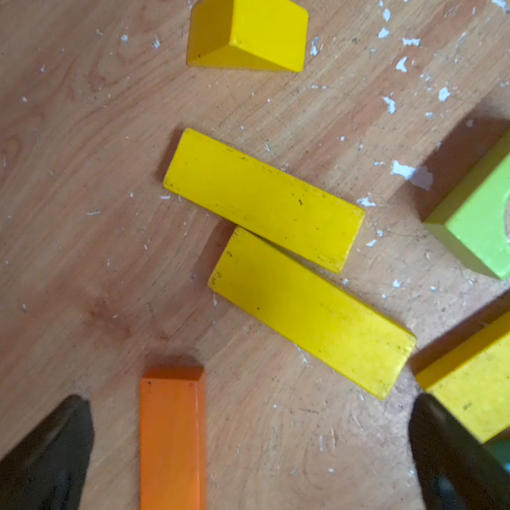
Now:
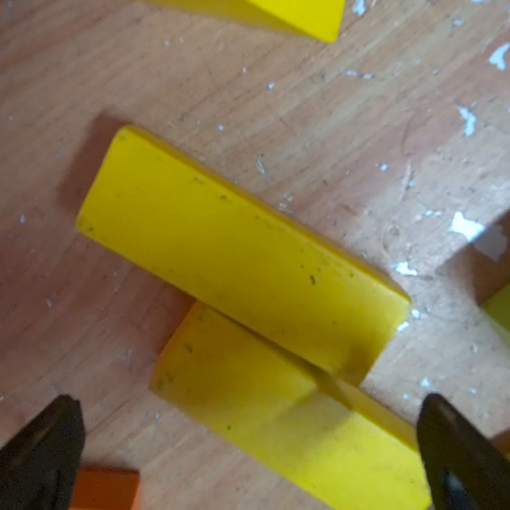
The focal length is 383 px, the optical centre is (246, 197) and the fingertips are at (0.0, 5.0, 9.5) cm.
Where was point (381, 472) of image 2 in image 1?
[364, 336]
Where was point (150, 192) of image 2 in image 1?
[203, 160]
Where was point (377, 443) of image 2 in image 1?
[358, 314]
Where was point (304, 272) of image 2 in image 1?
[295, 197]
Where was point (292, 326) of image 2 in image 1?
[291, 233]
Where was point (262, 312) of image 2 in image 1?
[272, 226]
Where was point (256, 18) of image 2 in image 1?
[255, 63]
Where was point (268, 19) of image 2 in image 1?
[261, 62]
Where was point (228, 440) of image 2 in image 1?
[259, 320]
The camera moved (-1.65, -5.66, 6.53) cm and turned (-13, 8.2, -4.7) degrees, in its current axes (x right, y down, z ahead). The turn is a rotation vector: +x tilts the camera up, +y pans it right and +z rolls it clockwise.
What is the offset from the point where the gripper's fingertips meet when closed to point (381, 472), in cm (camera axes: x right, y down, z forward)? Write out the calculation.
Same point in image 1: (364, 336)
Lens distortion: small
Without the rotation = (364, 336) rotated by (13, -8.2, 4.7) degrees = (294, 247)
Disparity in y = 247 - 472 = -225 px
Pixels from centre = 247 - 197 = 50 px
Depth = (focal length * move down - pixels from centre * move ahead) / disparity = (383 * (-5.66) - 50 * 6.53) / (-225) = (-2167.78 - 326.5) / (-225) = -2494.28 / (-225) = 11.1 cm
Right of the camera: about 3.9 cm
Down from the camera: about 7.5 cm
Offset = (right, down, depth) - fingertips = (3.9, 7.5, 11.1) - (0.0, 5.0, 9.5) = (3.9, 2.5, 1.6) cm
Is that point where the fingertips would close? no
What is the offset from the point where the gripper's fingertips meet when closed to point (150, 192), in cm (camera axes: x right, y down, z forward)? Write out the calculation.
Same point in image 1: (203, 160)
Lens distortion: small
Without the rotation = (203, 160) rotated by (13, -8.2, 4.7) degrees = (150, 60)
Disparity in y = 60 - 192 = -132 px
Pixels from centre = 60 - 197 = -137 px
Depth = (focal length * move down - pixels from centre * move ahead) / disparity = (383 * (-5.66) - (-137) * 6.53) / (-132) = (-2167.78 - (-894.61)) / (-132) = -1273.17 / (-132) = 9.6 cm
Right of the camera = (x - centre x) * depth / focal length = (150 - 246) * 9.6 / 383 = -2.4 cm
Down from the camera = (y - centre y) * depth / focal length = (192 - 197) * 9.6 / 383 = -0.1 cm
Offset = (right, down, depth) - fingertips = (-2.4, -0.1, 9.6) - (0.0, 5.0, 9.5) = (-2.4, -5.1, 0.1) cm
Is that point where the fingertips would close? no
